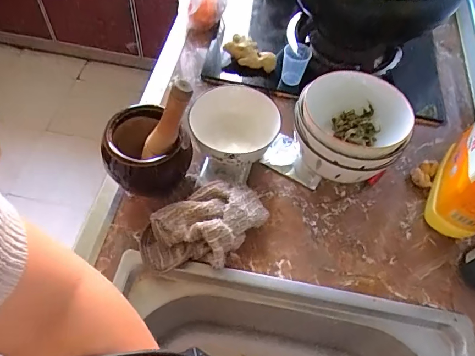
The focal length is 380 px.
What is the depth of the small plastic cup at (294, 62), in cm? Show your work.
Edge pixels: (299, 43), (294, 86)
Real size ≈ 7.2 cm
Size in pixels = √((299 - 294)² + (86 - 43)²) = 43 px
Depth = focal length · real size / size in pixels = 380 · 7.2 / 43 = 63.6 cm
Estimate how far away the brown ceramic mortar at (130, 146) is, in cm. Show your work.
Edge pixels: (100, 150), (193, 150)
Real size ≈ 11.8 cm
Size in pixels = 193 - 100 = 93 px
Depth = focal length · real size / size in pixels = 380 · 11.8 / 93 = 48.2 cm
